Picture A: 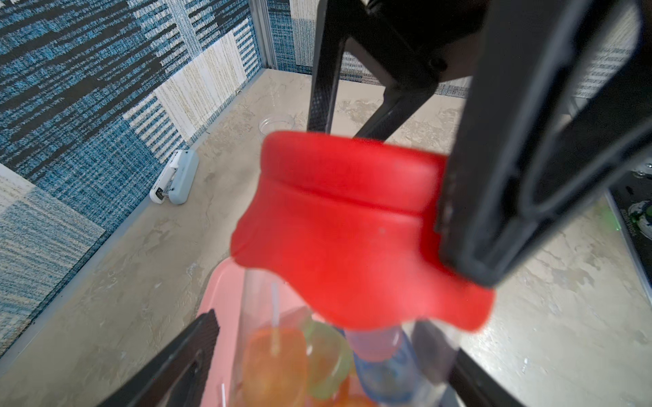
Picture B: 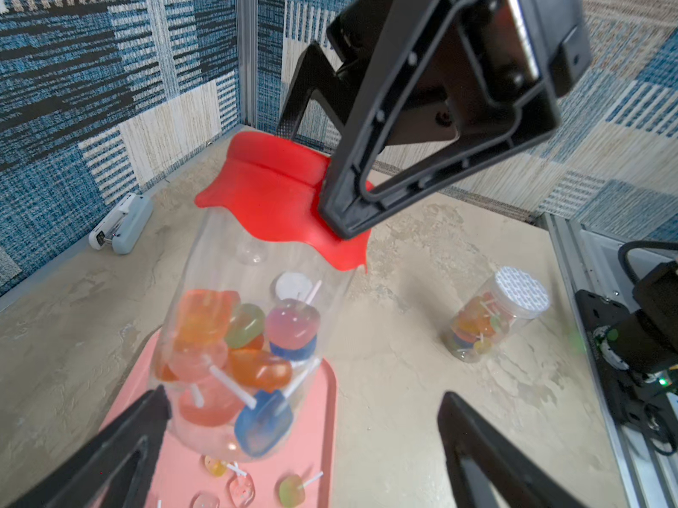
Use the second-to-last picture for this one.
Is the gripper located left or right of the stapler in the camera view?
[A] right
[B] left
[A]
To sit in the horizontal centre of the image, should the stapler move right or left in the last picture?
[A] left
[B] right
[B]
